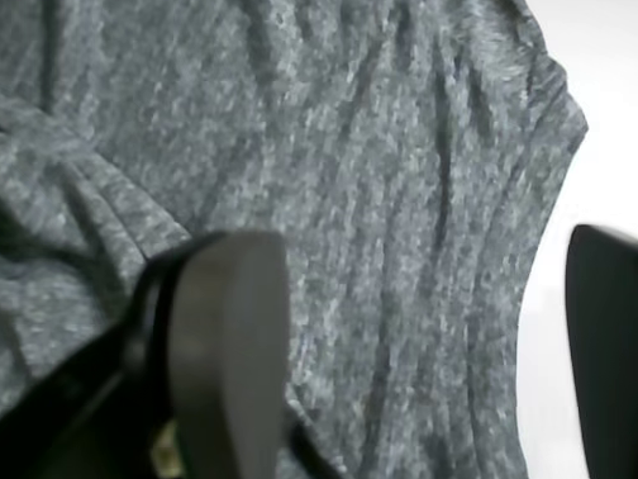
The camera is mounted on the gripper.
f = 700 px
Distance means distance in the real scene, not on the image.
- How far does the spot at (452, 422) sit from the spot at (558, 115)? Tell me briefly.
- ~12.7 cm
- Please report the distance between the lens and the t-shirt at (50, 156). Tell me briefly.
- Approximately 25.3 cm.
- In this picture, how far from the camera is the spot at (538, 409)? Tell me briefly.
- 21.5 cm.
